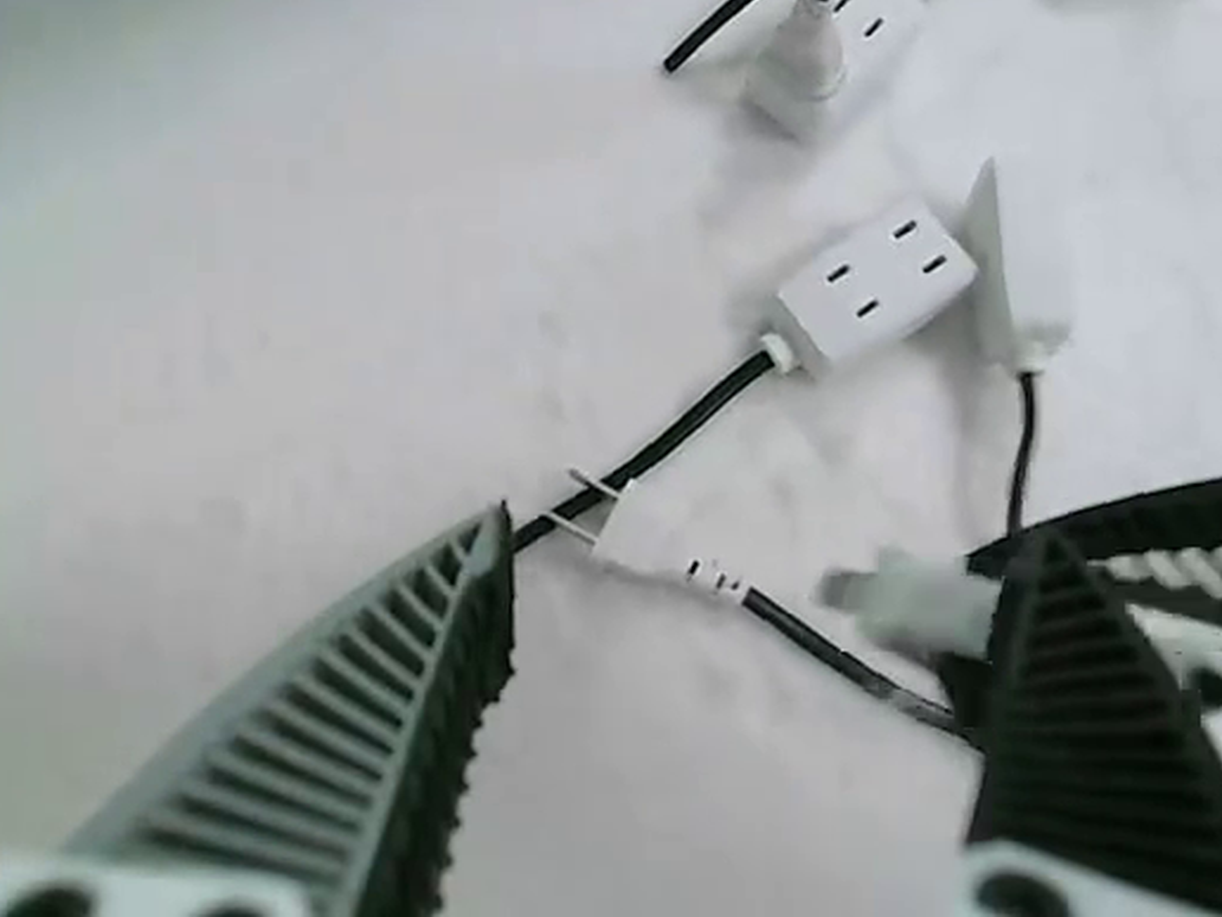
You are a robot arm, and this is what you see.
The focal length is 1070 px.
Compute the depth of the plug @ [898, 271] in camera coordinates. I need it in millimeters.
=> 263 mm
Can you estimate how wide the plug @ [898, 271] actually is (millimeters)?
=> 27 mm
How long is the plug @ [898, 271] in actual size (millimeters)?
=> 46 mm
